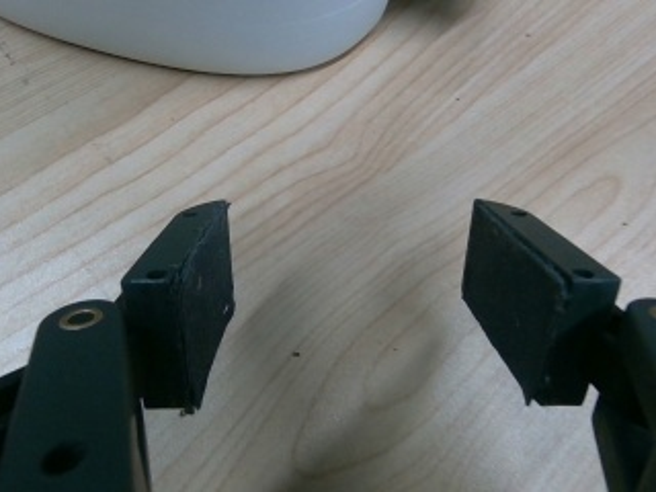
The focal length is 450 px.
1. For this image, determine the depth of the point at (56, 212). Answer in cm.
13
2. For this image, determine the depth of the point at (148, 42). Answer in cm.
15
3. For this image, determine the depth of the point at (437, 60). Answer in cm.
16
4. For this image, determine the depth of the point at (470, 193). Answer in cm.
13
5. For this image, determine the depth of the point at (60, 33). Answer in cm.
15
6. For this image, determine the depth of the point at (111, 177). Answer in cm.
13
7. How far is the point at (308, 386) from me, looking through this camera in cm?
11
